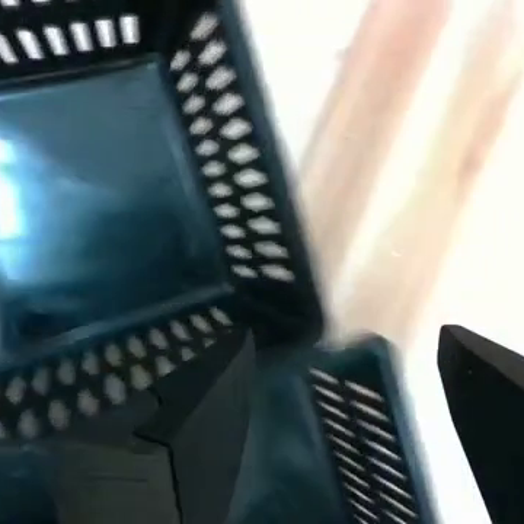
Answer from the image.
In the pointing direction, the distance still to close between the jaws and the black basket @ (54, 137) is 67 millimeters.
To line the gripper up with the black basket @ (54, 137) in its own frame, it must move 42 millimeters up.
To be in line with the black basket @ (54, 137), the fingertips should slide 94 millimeters to the left.
